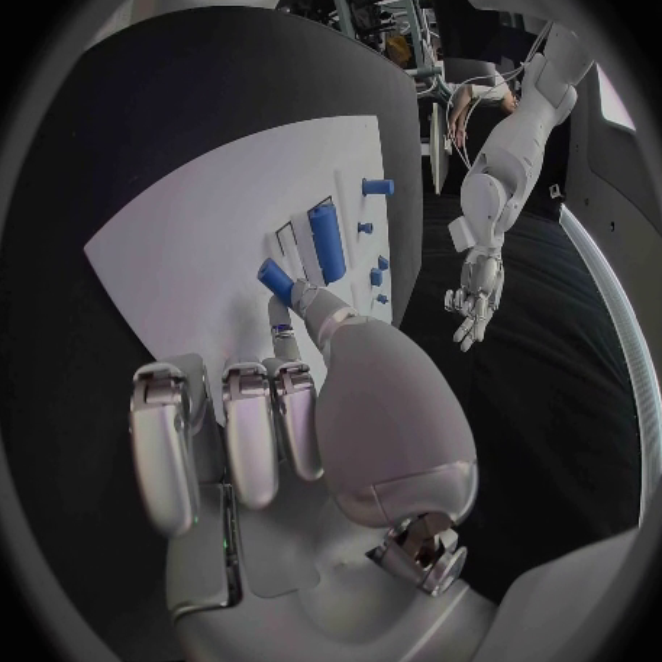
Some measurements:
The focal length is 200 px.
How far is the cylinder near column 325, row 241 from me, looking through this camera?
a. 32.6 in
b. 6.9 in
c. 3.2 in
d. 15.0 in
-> b
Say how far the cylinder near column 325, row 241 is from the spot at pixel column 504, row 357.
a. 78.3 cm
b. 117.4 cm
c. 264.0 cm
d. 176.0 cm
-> b
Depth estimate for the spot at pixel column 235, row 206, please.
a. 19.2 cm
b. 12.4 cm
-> b
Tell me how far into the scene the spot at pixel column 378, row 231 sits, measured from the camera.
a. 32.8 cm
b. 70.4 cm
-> a
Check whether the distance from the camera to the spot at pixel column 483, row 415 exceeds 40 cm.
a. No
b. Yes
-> b
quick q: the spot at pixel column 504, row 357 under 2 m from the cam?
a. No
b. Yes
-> b
